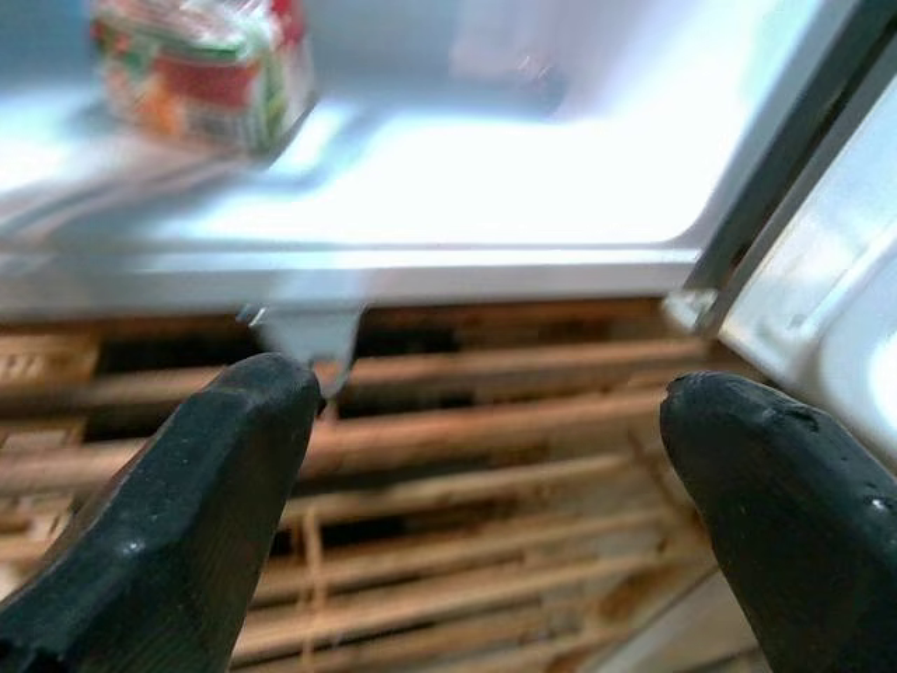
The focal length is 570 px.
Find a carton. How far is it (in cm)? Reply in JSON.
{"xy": [203, 72], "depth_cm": 22.7}
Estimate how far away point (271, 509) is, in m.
0.081
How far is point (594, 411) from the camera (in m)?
0.228
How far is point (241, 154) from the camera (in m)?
0.235
